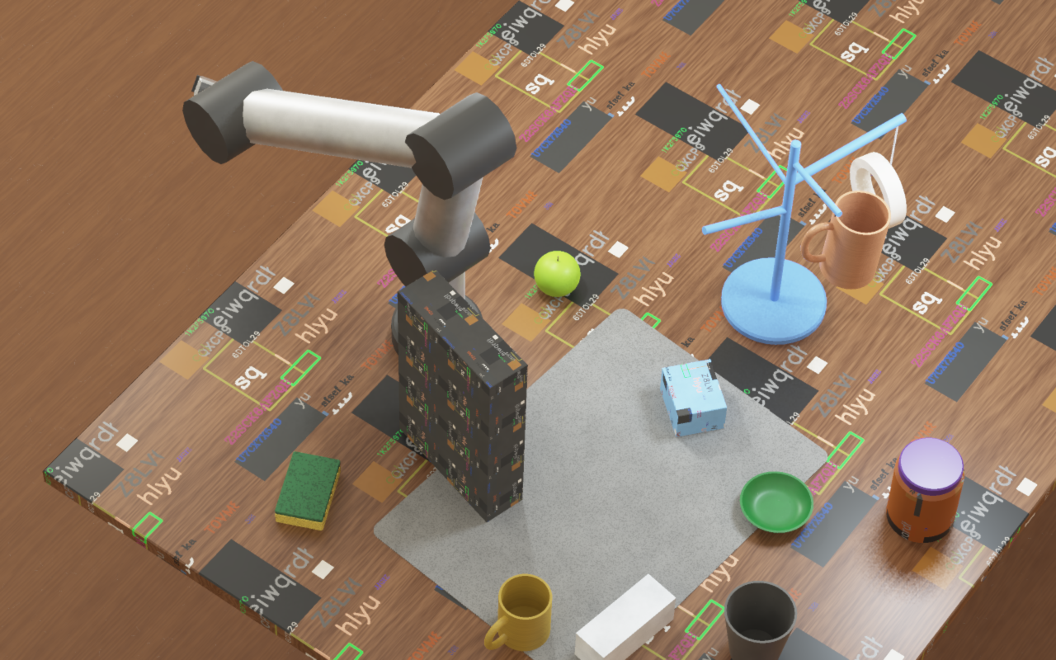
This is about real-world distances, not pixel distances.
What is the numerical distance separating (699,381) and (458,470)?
13.80 inches

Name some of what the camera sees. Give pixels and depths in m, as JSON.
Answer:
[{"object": "box", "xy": [693, 398], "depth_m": 4.172}]

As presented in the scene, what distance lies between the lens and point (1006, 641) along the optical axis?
4.764m

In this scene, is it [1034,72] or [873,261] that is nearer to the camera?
[873,261]

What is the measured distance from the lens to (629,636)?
3.946 meters

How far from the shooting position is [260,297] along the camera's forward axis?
431.9 centimetres

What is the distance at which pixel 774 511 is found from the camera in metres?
4.121

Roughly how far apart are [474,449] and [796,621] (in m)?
0.466

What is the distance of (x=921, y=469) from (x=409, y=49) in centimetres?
172.8

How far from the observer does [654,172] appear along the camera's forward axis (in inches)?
175.94

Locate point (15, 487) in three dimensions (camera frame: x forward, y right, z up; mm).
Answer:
(4890, -793, -243)

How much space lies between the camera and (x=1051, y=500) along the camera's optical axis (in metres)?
4.920

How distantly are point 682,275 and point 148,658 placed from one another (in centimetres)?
102.4

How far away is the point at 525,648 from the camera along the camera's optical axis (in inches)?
156.80

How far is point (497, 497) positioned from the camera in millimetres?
4075

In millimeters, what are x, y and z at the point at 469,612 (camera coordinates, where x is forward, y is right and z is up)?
(4024, -74, -360)

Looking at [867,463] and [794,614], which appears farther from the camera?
[867,463]

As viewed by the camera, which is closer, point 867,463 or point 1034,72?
point 867,463
